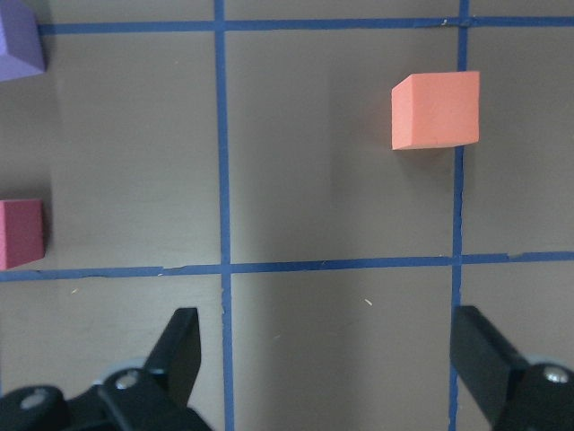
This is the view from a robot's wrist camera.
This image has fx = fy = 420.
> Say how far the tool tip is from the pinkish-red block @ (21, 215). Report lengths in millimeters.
347 millimeters
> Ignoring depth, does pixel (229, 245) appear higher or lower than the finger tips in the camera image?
higher
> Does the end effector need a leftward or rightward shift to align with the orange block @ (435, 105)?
right
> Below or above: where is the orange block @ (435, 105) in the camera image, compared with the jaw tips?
above
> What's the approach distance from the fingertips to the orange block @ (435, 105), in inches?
9.1 inches
